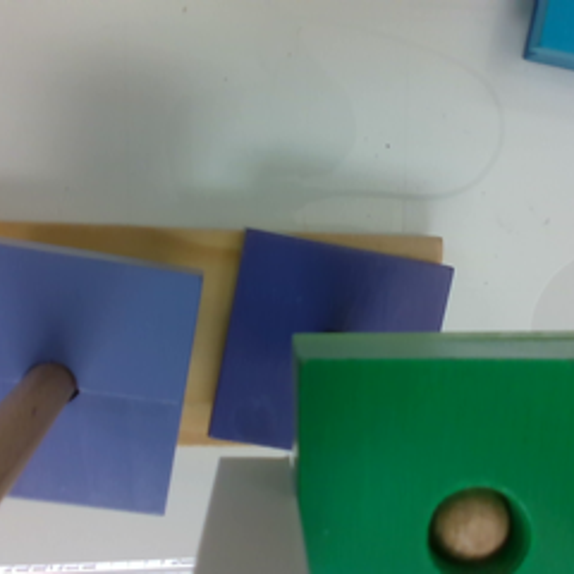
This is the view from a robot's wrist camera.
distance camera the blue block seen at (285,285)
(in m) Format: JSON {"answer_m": 0.267}
